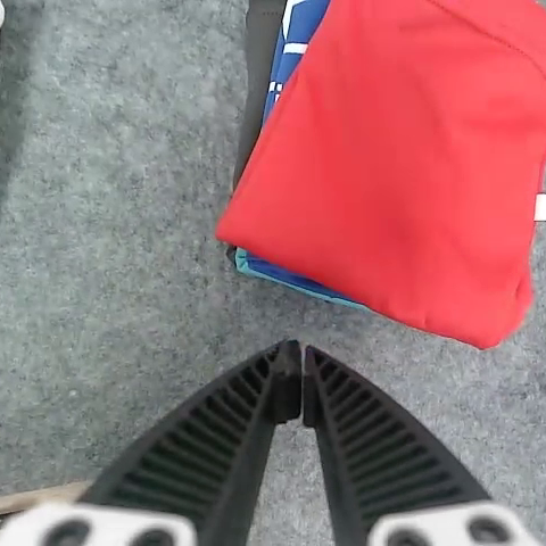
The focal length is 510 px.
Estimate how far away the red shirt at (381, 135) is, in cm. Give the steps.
Actual size ≈ 14.4 cm
Edge pixels: (266, 100), (541, 184)
Size in the image = √((541 - 266)² + (184 - 100)²) = 288 px
Distance = focal length · actual size / size in the image = 510 · 14.4 / 288 = 25.5 cm
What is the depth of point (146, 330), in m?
0.263
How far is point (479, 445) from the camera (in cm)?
32.5
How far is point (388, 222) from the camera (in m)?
0.240
